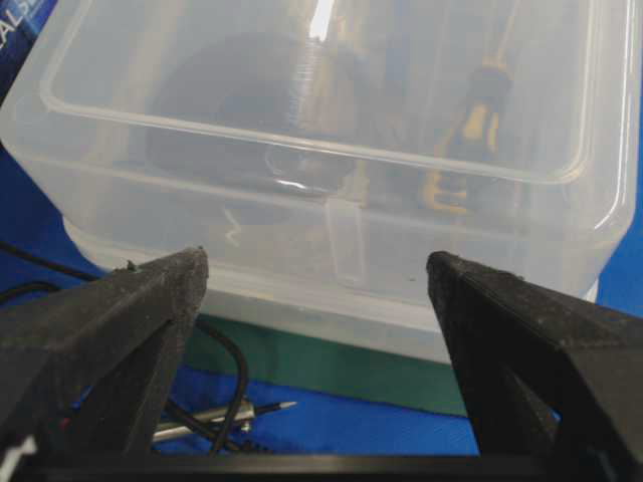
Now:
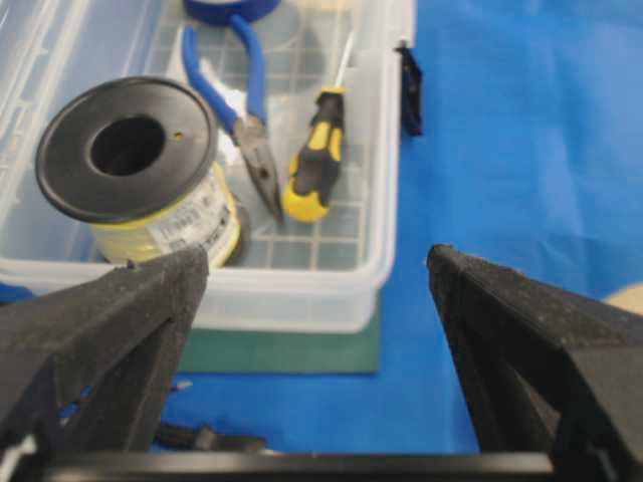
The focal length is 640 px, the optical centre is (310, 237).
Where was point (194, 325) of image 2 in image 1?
[303, 333]
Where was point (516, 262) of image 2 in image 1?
out of view
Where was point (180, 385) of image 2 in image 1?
[283, 404]
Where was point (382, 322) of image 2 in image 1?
hidden
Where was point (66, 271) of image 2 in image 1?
hidden
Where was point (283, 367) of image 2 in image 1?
[404, 398]
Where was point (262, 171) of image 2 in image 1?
hidden
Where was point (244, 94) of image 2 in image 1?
[381, 58]
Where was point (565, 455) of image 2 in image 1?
on the gripper
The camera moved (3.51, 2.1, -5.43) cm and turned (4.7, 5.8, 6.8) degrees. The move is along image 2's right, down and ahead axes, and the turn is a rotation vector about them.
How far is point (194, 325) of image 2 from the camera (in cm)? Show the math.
Same point in image 1: (303, 333)
Lens distortion: small
With the camera's turn undone = (303, 333) rotated by (-4.7, -5.8, -6.8) degrees = (252, 392)
Shift in y = 392 - 325 = 67 px
Pixels from centre = 392 - 237 = 155 px
Depth = (focal length × move down - pixels from centre × move ahead) / shift = (640 × 2.1 - 155 × (-5.43)) / 67 = (1344 - (-841.65)) / 67 = 2185.65 / 67 = 32.6 cm
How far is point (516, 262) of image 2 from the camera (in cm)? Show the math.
Same point in image 1: out of view, so can't triangulate
Depth ≈ 34.3 cm
